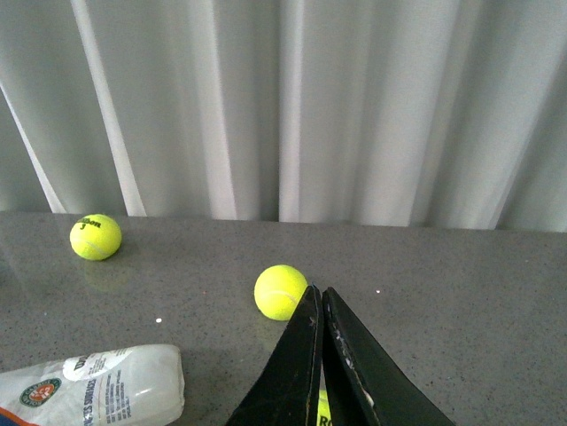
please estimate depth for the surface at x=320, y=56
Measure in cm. Approximately 48.3 cm
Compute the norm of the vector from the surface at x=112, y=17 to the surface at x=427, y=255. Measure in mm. Approximately 579 mm
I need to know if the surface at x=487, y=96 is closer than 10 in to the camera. No
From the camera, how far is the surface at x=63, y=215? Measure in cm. Approximately 66.6 cm
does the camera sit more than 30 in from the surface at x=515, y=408 No
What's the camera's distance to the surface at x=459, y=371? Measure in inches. Approximately 15.2 in
